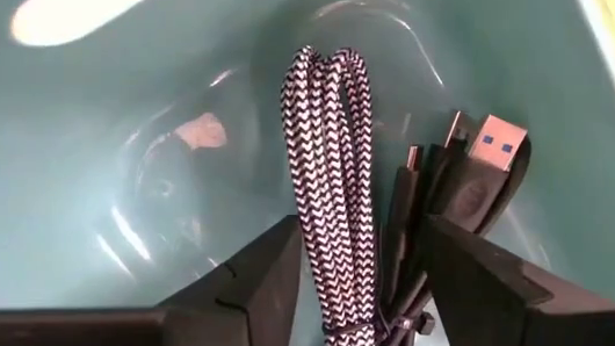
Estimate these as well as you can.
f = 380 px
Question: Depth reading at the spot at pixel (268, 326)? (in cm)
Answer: 7.0 cm

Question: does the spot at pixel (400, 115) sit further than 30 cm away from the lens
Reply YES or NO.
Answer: NO

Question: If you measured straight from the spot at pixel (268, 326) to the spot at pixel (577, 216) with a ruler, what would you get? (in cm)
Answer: 13.1 cm

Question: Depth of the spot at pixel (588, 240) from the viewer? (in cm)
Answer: 13.8 cm

